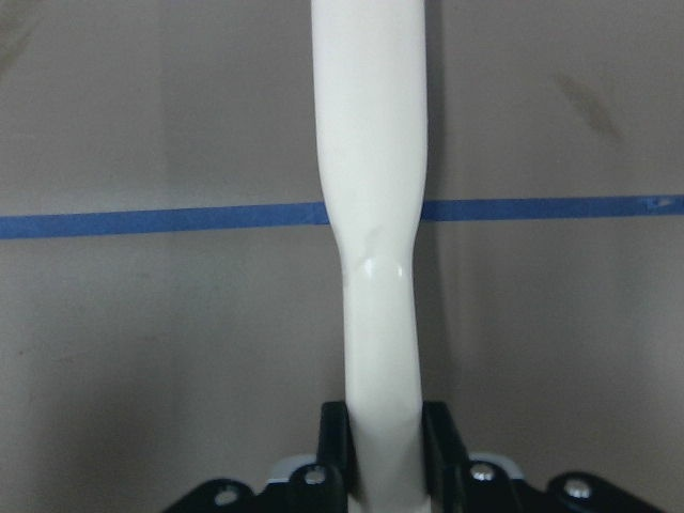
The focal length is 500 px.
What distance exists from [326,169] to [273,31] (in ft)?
0.32

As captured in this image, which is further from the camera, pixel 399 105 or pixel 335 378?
pixel 335 378

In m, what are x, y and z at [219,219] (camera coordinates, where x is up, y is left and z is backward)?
(0.017, 0.056, -0.223)

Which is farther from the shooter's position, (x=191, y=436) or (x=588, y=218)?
(x=588, y=218)

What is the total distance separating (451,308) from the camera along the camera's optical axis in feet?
0.76

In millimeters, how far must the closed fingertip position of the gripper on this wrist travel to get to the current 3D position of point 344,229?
69

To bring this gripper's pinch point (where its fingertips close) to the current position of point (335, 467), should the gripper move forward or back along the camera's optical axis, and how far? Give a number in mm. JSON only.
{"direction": "back", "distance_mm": 44}

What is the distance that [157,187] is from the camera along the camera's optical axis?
0.22 metres

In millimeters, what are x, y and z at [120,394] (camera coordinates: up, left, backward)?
(-60, 98, -217)

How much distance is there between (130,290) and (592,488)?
0.19 metres

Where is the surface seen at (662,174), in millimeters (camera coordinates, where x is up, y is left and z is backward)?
(41, -156, -243)

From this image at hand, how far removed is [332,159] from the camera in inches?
6.71

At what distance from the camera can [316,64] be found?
0.570 ft

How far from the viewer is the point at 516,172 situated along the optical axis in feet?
0.78

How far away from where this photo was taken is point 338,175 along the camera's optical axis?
0.556 ft

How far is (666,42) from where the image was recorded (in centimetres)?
24.6

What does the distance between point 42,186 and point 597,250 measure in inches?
10.13

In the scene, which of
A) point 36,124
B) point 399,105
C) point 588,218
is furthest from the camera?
point 588,218

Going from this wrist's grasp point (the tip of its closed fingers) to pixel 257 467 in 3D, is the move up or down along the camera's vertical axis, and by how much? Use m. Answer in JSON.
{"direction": "down", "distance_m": 0.036}

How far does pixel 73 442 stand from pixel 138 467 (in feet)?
0.10

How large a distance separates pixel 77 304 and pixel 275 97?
5.01 inches

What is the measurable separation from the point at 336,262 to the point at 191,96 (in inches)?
3.92

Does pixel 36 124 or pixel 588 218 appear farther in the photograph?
pixel 588 218

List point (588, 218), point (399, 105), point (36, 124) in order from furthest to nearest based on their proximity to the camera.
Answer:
point (588, 218) → point (36, 124) → point (399, 105)

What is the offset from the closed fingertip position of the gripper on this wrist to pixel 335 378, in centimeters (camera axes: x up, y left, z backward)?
(0.3, 1.7, -6.5)

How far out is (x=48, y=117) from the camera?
8.62 inches

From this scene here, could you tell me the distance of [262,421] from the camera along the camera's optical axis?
0.22 m
